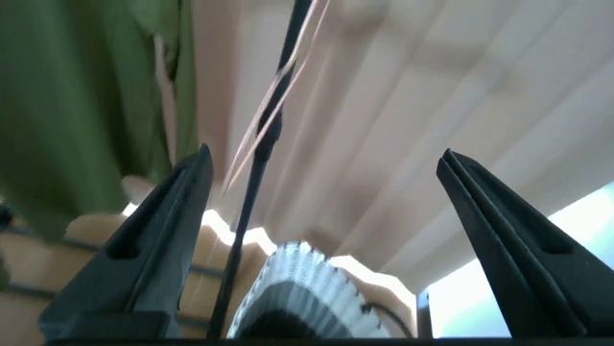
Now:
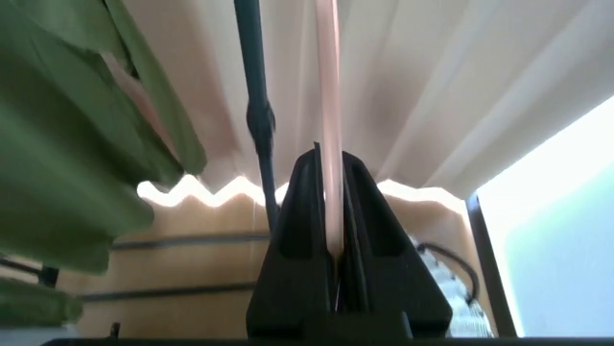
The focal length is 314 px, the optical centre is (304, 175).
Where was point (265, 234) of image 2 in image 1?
[216, 273]
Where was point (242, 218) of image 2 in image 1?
[199, 250]
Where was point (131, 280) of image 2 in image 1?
[59, 280]
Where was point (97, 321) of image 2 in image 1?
out of view
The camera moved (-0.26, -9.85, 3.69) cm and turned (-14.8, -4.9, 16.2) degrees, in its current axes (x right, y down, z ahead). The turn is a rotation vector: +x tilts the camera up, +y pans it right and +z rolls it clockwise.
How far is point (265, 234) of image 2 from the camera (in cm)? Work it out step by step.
In image 1: (216, 273)
Lens distortion: small
Without the rotation = (216, 273) rotated by (14.8, 4.9, -16.2) degrees = (265, 204)
Shift in y = 204 - 234 = -30 px
Pixels from centre = 204 - 175 = 29 px
Depth = (focal length * move down - pixels from centre * move ahead) / shift = (314 * (-9.85) - 29 * 3.69) / (-30) = (-3092.9 - 107.01) / (-30) = -3199.91 / (-30) = 106.7 cm
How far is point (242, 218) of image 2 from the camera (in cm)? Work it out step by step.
In image 1: (199, 250)
Lens distortion: small
Without the rotation = (199, 250) rotated by (14.8, 4.9, -16.2) degrees = (244, 189)
Shift in y = 189 - 218 = -29 px
Pixels from centre = 189 - 175 = 14 px
Depth = (focal length * move down - pixels from centre * move ahead) / shift = (314 * (-9.85) - 14 * 3.69) / (-29) = (-3092.9 - 51.66) / (-29) = -3144.56 / (-29) = 108.4 cm
